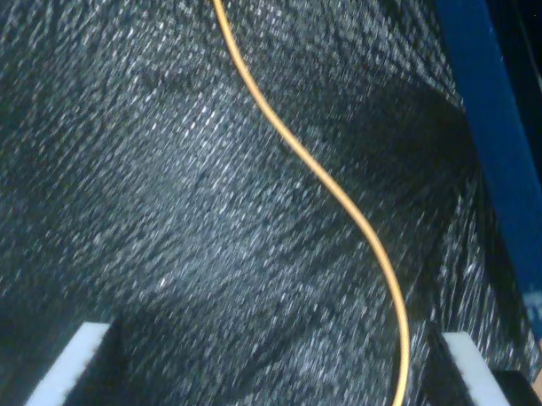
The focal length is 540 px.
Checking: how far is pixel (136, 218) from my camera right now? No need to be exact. 450 mm
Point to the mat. (166, 214)
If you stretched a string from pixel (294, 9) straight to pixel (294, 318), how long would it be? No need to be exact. 283 mm
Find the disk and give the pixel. not in view
